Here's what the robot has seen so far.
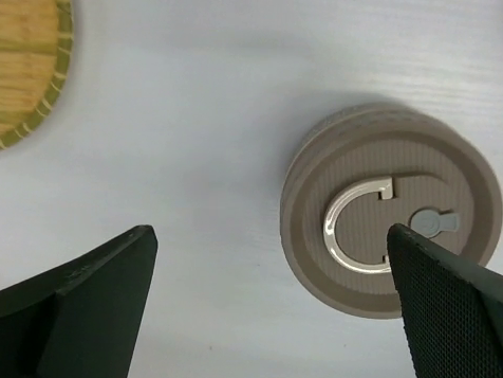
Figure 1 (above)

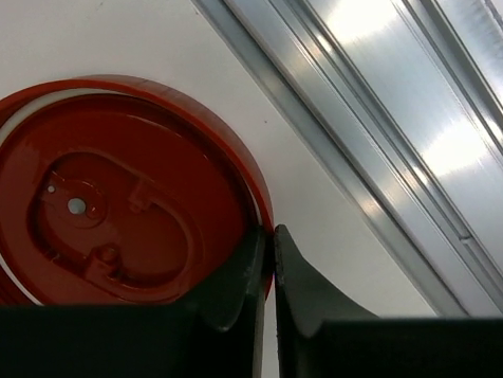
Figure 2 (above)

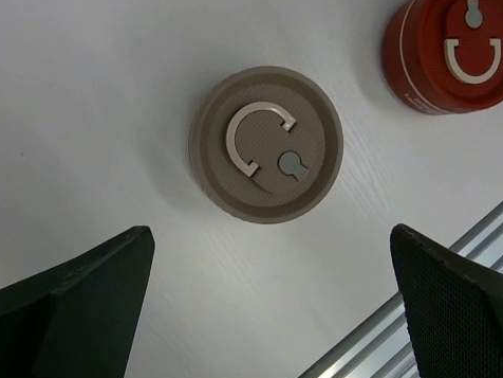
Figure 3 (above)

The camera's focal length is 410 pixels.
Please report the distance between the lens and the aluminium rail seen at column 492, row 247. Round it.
Judging by eye, the aluminium rail seen at column 492, row 247 is 0.43 meters from the camera.

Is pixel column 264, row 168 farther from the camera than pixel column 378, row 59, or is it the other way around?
Comparing pixel column 378, row 59 and pixel column 264, row 168, the more distant object is pixel column 378, row 59.

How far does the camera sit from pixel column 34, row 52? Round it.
Along the camera's viewing axis, pixel column 34, row 52 is 0.32 meters out.

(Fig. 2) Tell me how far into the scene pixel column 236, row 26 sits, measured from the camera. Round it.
Pixel column 236, row 26 appears at a camera distance of 0.13 meters.

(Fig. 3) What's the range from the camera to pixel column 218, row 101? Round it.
The scene depth at pixel column 218, row 101 is 0.29 meters.

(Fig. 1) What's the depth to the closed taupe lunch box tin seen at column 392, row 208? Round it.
The range from the camera to the closed taupe lunch box tin seen at column 392, row 208 is 0.21 meters.

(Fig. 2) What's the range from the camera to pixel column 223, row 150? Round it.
Pixel column 223, row 150 lies at roughly 0.13 meters from the camera.

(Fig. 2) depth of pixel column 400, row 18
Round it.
The range from the camera to pixel column 400, row 18 is 0.12 meters.

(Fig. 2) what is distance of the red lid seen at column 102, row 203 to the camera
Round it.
The distance between the lens and the red lid seen at column 102, row 203 is 0.15 meters.

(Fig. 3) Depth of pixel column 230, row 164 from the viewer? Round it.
The camera sees pixel column 230, row 164 at a depth of 0.30 meters.

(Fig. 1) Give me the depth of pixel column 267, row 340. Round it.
Pixel column 267, row 340 has a depth from the camera of 0.32 meters.

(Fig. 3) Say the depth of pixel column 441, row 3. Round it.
The estimated depth of pixel column 441, row 3 from the camera is 0.33 meters.

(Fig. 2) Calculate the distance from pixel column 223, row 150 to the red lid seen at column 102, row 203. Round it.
The red lid seen at column 102, row 203 lies at a distance from pixel column 223, row 150 of about 0.05 meters.

